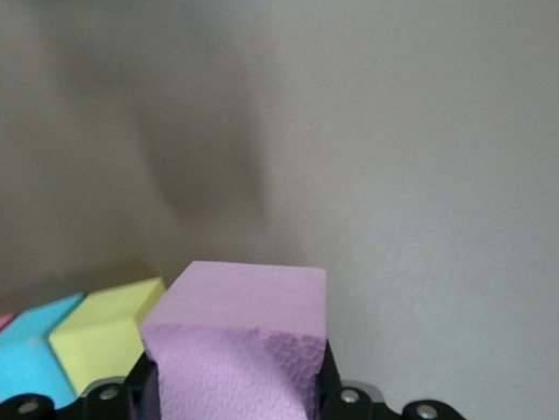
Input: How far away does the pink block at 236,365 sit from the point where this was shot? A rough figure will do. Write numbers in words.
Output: thirteen centimetres
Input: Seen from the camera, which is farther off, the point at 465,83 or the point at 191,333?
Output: the point at 465,83
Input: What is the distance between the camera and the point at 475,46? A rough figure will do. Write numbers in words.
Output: twenty-six centimetres
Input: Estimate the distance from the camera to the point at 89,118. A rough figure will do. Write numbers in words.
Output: twenty-nine centimetres
